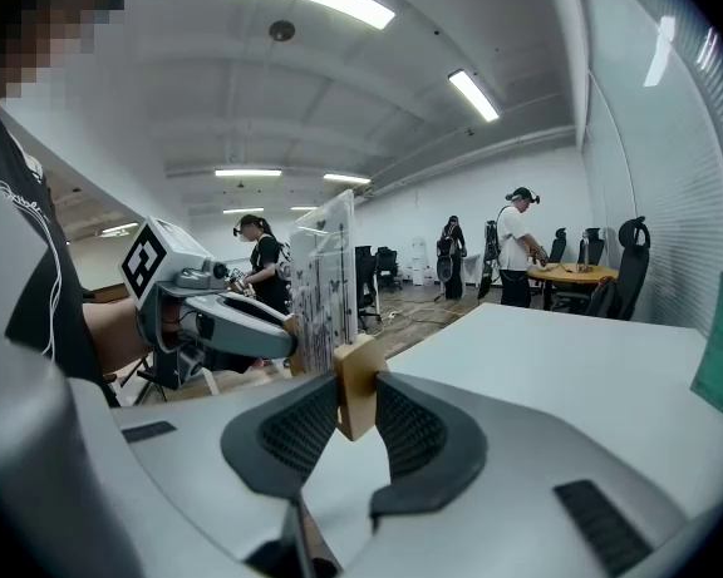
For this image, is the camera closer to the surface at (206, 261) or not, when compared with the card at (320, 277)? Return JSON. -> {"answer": false}
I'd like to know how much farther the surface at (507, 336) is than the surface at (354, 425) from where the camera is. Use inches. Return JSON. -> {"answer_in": 17}
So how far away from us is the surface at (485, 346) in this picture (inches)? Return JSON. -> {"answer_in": 21}
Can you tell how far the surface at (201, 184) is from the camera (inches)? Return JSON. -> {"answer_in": 150}
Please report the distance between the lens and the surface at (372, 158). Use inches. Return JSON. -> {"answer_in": 178}
